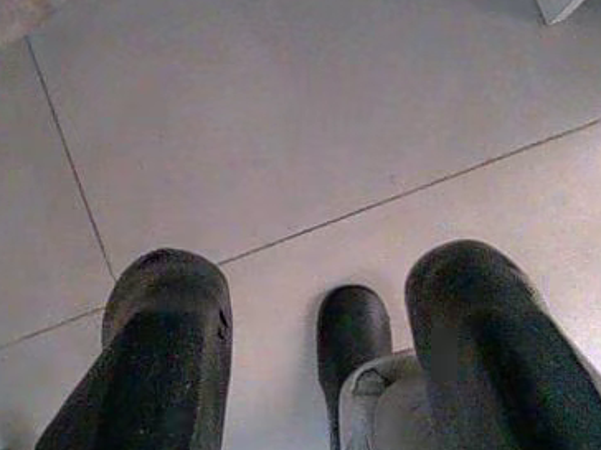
Given 100 centimeters, is pixel 550,178 nearer the camera than that? Return JSON.
Answer: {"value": true}
Please tell me the depth of pixel 365,145 as seen from the camera. (in cm) Roughly is fine. Return JSON.
Answer: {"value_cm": 63}
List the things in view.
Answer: Dark rounded gripper fingers, a smaller dark rounded object, a pale grey object between them, and a floor with thin dark lines.
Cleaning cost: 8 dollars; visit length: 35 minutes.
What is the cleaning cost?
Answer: 8 dollars
How far is the pale floor tiles at 405,68 away from pixel 550,178 (cm)? Roughly is fine. Return JSON.
Answer: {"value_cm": 17}
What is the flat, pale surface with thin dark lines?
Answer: A tiled floor
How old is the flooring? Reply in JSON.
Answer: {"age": null, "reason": "can't tell from the photo"}
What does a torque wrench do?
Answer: It tightens a bolt or nut to a set torque.
